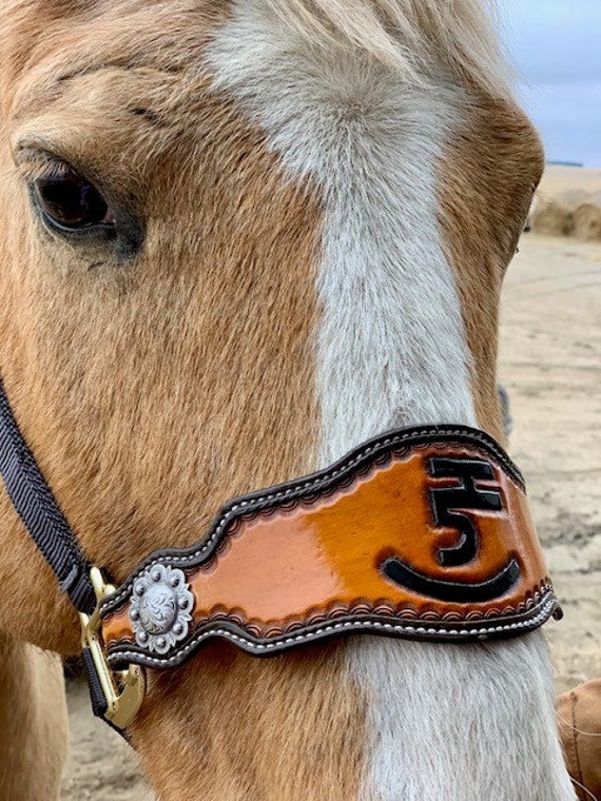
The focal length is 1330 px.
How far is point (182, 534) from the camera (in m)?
0.563
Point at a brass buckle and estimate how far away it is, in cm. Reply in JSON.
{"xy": [109, 679], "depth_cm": 59.6}
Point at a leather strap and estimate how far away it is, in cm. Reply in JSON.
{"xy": [348, 559], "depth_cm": 52.3}
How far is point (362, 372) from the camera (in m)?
0.529
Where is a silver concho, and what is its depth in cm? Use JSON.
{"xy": [160, 608], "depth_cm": 55.7}
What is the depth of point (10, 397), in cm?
64.4
